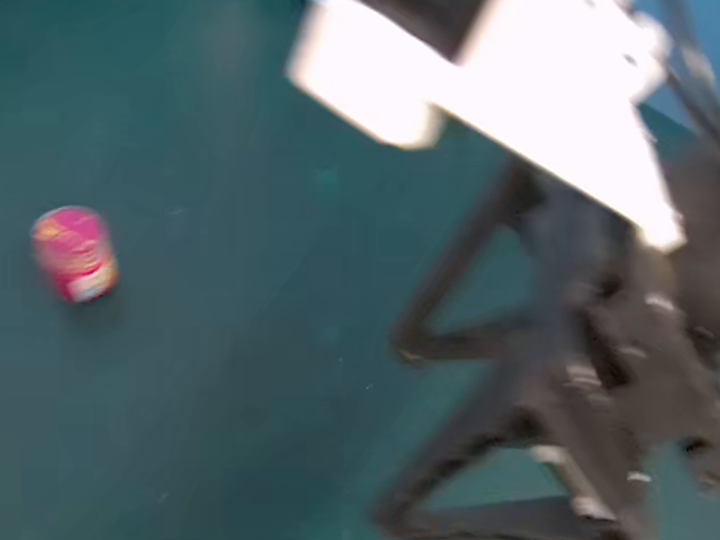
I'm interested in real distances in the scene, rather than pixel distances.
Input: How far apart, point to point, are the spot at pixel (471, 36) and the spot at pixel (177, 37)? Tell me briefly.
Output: Close to 0.461 m.
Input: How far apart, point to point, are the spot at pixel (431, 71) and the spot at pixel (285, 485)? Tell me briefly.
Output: Close to 0.268 m.
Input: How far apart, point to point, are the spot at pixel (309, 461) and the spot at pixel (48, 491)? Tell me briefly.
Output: Close to 0.129 m.
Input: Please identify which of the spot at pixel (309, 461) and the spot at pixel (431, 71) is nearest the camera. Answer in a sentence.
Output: The closer one is the spot at pixel (431, 71).
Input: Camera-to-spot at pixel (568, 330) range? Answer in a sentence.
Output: It's roughly 0.176 m from the lens.
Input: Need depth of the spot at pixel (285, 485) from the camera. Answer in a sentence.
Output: The camera is 0.387 m from the spot at pixel (285, 485).
